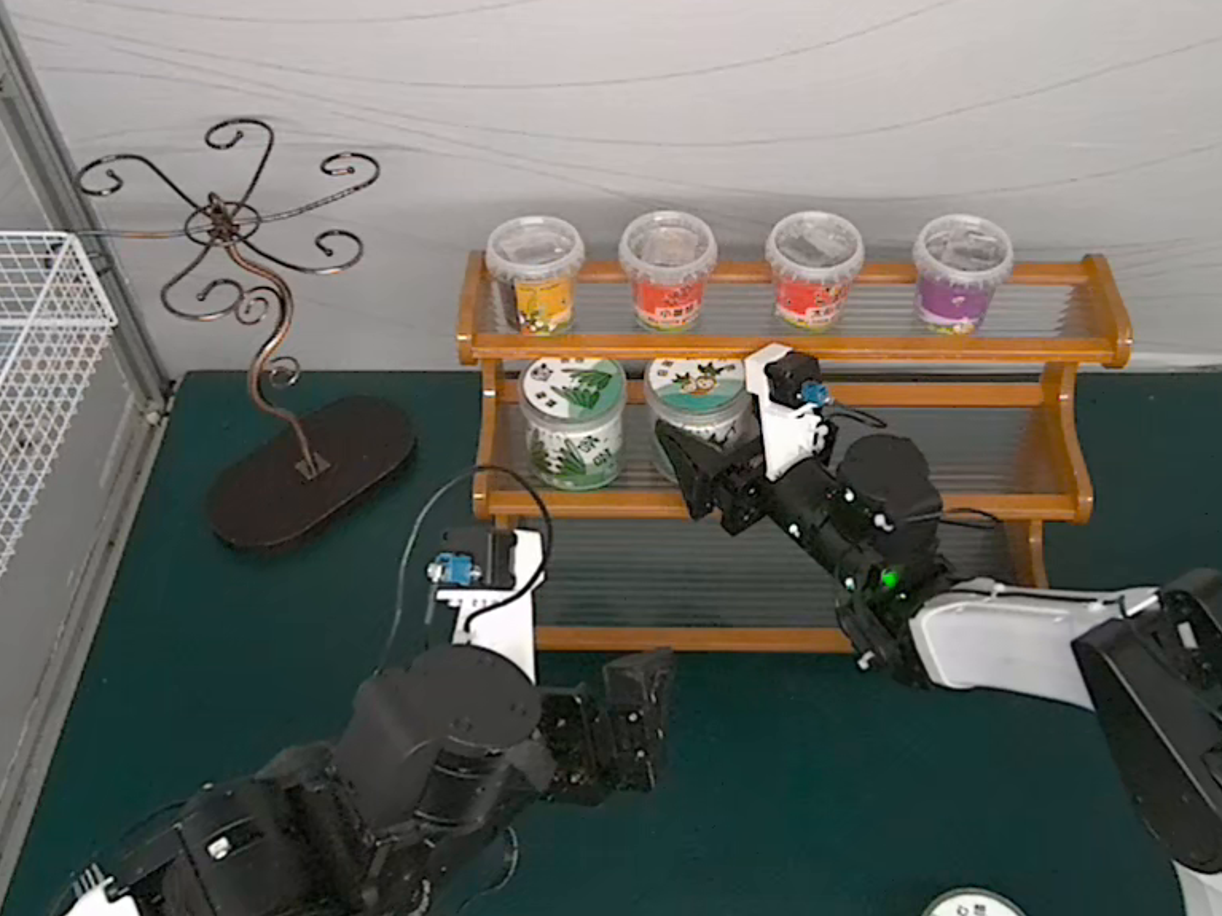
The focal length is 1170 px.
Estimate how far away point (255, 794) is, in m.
0.50
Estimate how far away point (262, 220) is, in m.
0.91
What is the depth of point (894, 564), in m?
0.79
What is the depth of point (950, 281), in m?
0.83
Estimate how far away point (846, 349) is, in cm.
86.6
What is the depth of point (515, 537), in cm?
60.1
